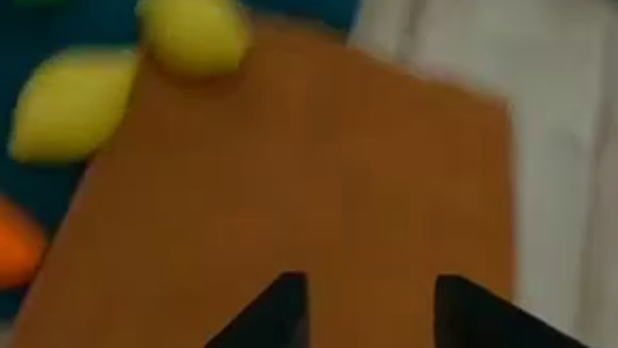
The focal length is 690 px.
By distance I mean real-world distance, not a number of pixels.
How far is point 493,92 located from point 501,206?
0.088m

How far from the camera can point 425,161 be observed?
0.378 m

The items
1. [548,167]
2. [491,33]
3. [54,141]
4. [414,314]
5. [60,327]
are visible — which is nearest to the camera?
[60,327]

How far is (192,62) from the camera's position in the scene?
0.357m

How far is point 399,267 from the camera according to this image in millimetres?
341

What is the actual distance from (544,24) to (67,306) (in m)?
0.369

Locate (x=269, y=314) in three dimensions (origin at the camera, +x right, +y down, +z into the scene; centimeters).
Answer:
(-0.5, 1.8, 8.8)

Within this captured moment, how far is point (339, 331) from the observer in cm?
31.7

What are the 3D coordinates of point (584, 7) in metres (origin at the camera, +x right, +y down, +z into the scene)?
(0.204, -0.123, 0.511)

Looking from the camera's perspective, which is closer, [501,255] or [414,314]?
[414,314]

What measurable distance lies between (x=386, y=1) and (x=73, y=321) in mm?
285

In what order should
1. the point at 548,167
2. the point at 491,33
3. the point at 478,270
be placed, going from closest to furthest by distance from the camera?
1. the point at 478,270
2. the point at 548,167
3. the point at 491,33

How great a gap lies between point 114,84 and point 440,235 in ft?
0.584

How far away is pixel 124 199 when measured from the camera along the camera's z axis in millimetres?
319

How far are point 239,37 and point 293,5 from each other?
69 millimetres

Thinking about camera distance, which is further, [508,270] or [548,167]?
[548,167]

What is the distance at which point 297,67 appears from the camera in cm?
38.7

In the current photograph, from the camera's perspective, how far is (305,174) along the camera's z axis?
35.0 cm

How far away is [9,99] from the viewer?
332mm

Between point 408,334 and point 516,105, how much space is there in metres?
0.182

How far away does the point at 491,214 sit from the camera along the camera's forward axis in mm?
376

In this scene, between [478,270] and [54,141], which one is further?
[478,270]

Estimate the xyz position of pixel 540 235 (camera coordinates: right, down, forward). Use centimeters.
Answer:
(13.0, 3.5, 38.5)
